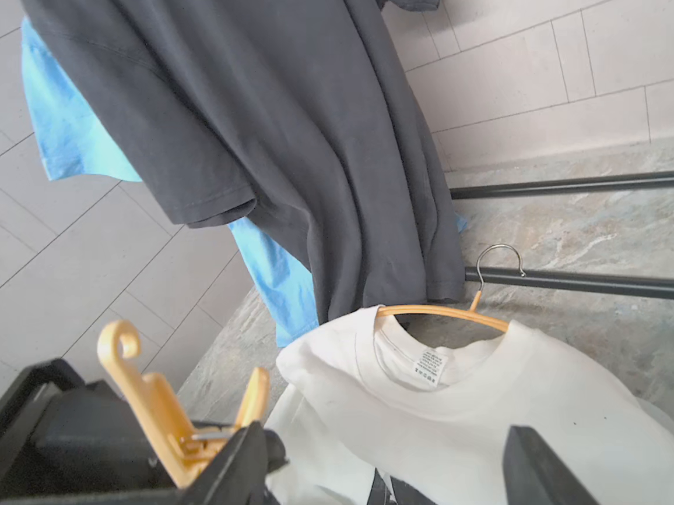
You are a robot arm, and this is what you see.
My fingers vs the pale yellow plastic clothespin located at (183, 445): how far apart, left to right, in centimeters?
From here, 6.7 centimeters to the left.
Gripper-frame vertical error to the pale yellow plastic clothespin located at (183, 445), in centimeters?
It's 3.3 centimeters down.
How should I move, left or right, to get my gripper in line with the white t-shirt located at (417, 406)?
Going by the photo, right.
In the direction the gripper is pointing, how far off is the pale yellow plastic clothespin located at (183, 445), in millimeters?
Close to 23 millimeters.
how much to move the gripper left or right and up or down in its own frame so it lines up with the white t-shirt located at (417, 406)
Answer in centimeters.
Move the gripper 2.8 centimeters to the right and 19.7 centimeters down.
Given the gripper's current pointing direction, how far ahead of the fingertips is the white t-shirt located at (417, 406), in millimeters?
Approximately 173 millimeters.
